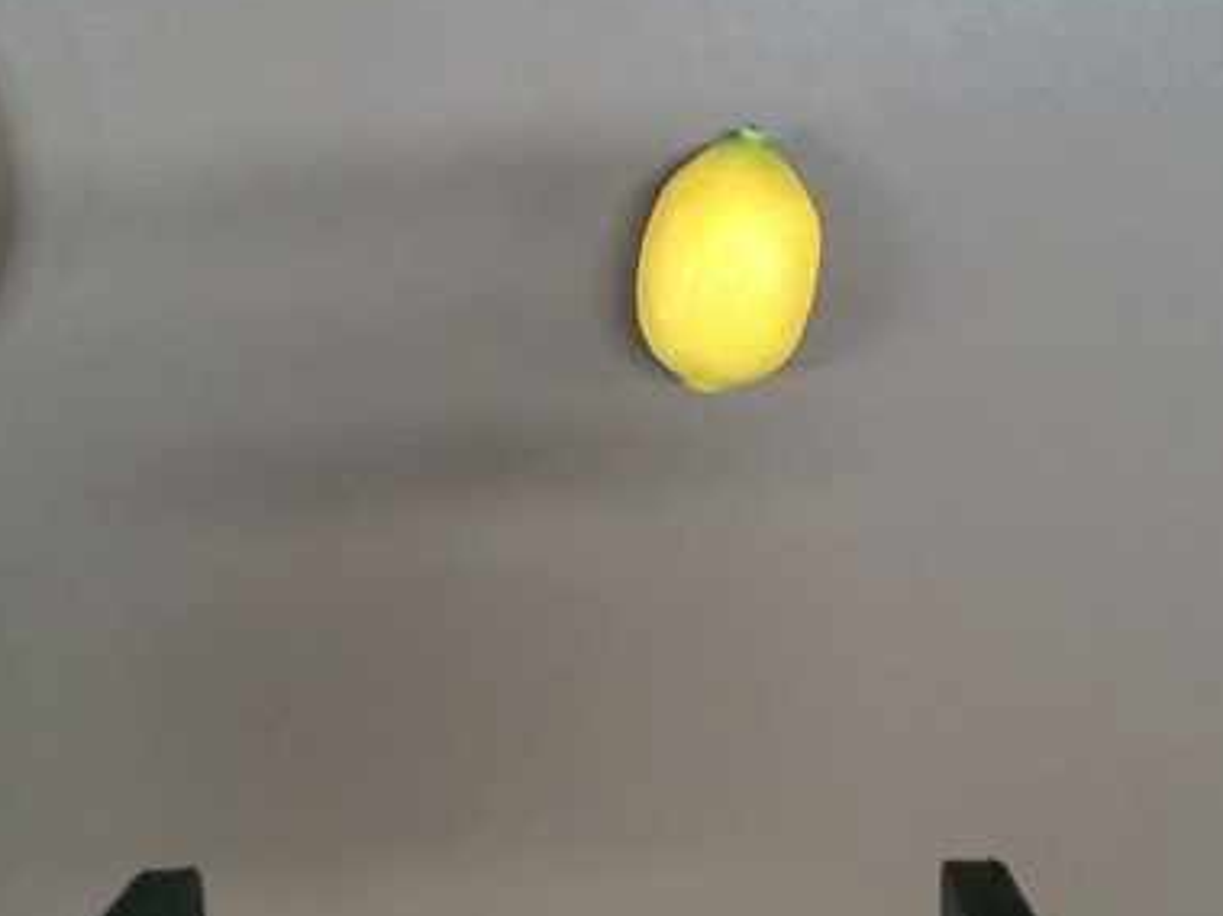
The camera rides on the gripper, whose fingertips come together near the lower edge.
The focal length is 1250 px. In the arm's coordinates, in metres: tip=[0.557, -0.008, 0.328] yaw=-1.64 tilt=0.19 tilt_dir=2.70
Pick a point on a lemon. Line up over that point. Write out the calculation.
Lemon: pixel (734, 237)
Where the gripper would land: (676, 366)
Error right in the picture ≈ 0.020 m
Error up in the picture ≈ 0.046 m
Picture right, in the arm's axes = (cos(yaw), sin(yaw)) = (cos(-1.64), sin(-1.64)) = (-0.069, -0.998)
Picture up, in the arm's axes = (-sin(yaw), cos(yaw)) = (0.998, -0.069)
Move = error right × picture right + error up × picture up = 0.020 × (-0.069, -0.998) + 0.046 × (0.998, -0.069) = (0.045, -0.023) m
Target = tip + move = (0.557, -0.008) + (0.045, -0.023) = (0.602, -0.031) m
Length of the move = √(0.045² + (-0.023)²) = 0.051 m
Lined up to begin with (within 0.02 m)? 0.051 ≥ 0.02, so no
